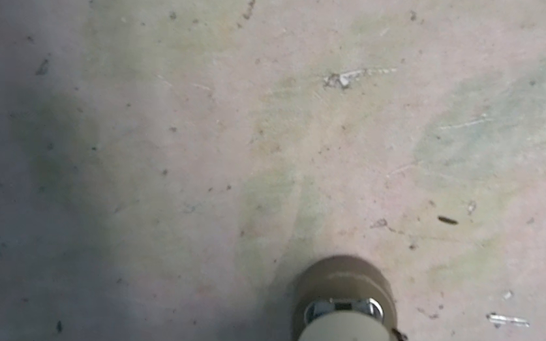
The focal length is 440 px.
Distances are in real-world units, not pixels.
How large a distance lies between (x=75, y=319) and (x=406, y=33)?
0.360ft

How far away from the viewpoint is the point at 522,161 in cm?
10.5

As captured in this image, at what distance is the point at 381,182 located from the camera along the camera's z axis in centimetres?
11.0

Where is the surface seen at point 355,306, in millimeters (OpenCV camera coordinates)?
(20, 30, 107)

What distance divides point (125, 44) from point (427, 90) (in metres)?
0.071

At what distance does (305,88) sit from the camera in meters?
0.104

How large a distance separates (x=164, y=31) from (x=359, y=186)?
58 millimetres

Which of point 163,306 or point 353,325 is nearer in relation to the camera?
point 353,325

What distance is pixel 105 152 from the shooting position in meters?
0.114

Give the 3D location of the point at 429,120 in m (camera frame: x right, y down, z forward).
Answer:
(0.039, -0.011, 0.104)

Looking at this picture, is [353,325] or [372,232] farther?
[372,232]

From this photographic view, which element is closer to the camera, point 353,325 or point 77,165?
point 353,325

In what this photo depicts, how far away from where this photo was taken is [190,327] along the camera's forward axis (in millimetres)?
129

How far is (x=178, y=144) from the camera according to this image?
112 mm

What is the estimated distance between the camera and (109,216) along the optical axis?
120mm

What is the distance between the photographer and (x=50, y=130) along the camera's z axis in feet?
0.372

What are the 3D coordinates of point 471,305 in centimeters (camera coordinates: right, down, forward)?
(5.6, 3.5, 12.0)

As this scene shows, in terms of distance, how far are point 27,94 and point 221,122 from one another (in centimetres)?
4.4

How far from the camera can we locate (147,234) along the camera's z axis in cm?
12.1

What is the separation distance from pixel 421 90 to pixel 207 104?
5.1 cm

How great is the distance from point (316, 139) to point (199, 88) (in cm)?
3.0
